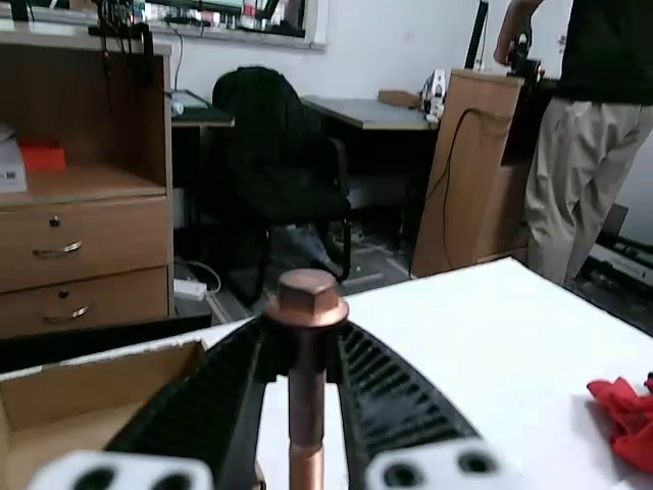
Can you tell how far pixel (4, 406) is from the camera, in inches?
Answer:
14.0
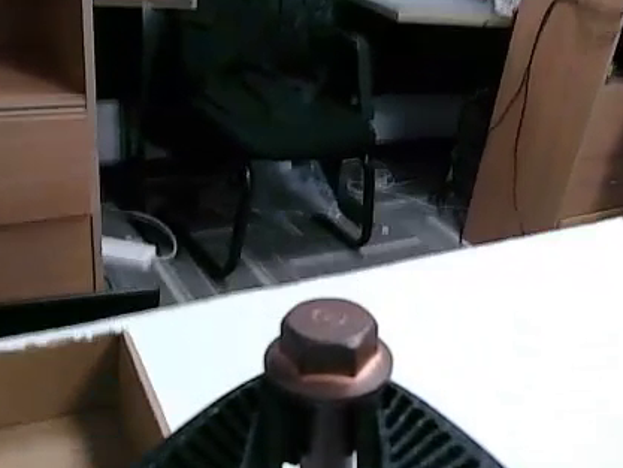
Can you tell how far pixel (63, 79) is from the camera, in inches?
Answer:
44.5
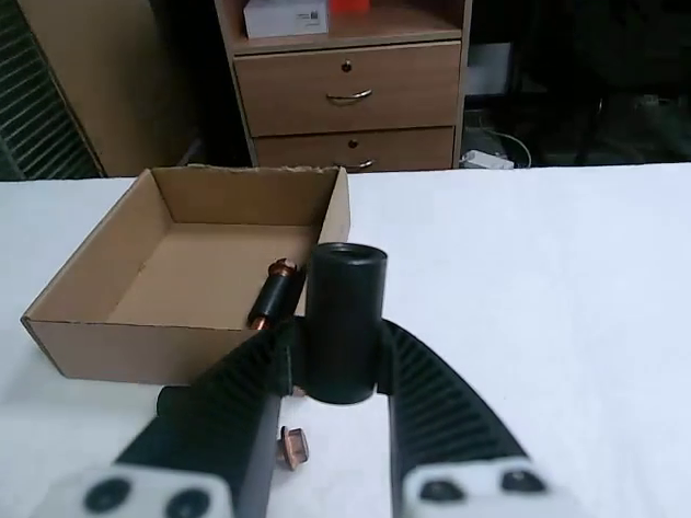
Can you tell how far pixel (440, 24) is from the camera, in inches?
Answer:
41.2
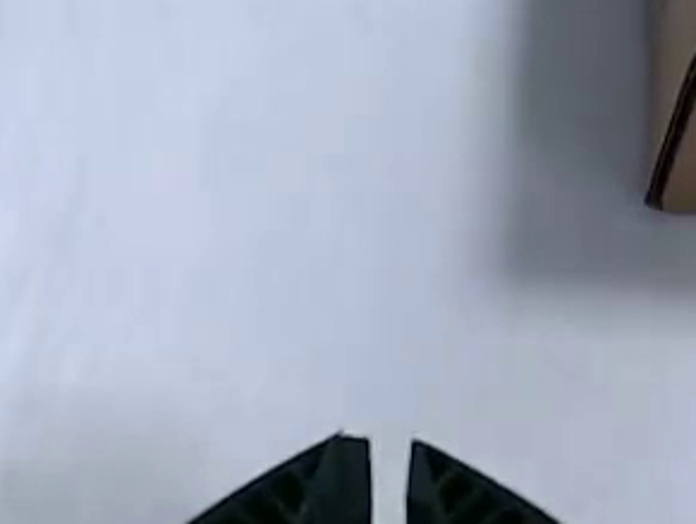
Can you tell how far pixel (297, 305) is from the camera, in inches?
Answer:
8.5
